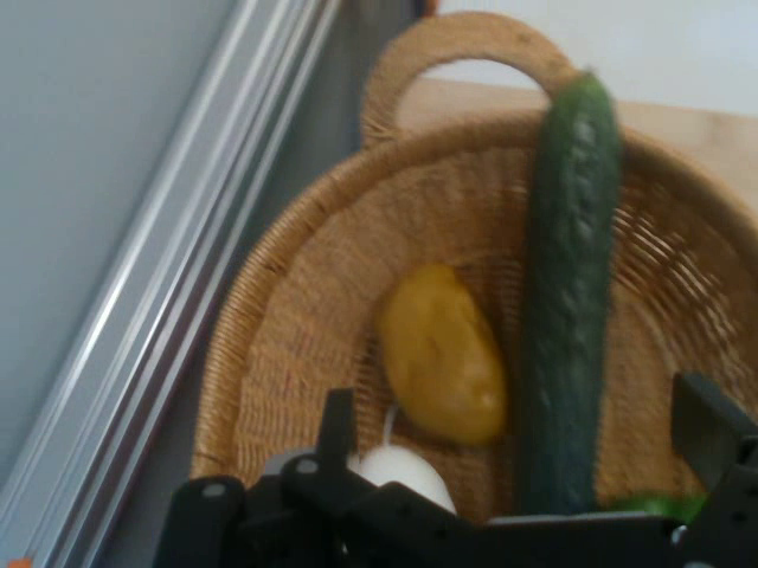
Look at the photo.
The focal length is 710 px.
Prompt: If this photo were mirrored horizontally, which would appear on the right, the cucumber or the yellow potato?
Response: The yellow potato

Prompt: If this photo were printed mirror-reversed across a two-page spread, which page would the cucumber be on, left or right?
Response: Left

